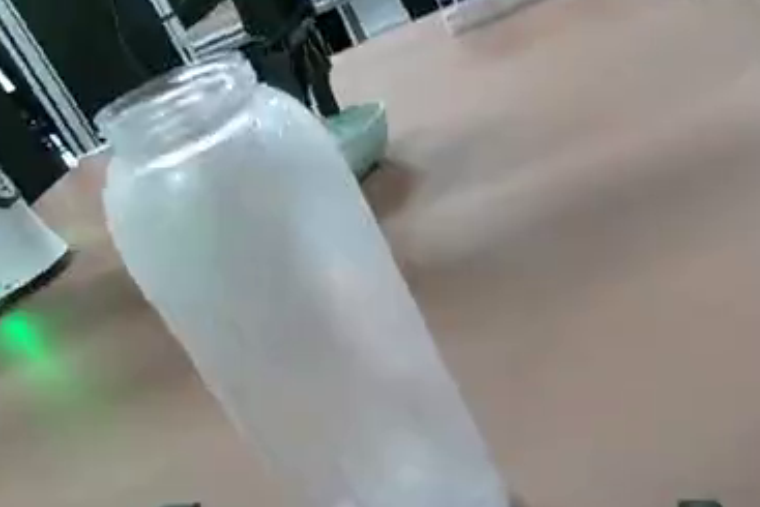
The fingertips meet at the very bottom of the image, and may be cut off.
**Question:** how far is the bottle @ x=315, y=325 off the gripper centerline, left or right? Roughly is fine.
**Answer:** Left: 55 millimeters.

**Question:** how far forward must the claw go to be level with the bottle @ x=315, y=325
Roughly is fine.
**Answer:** 130 millimeters.

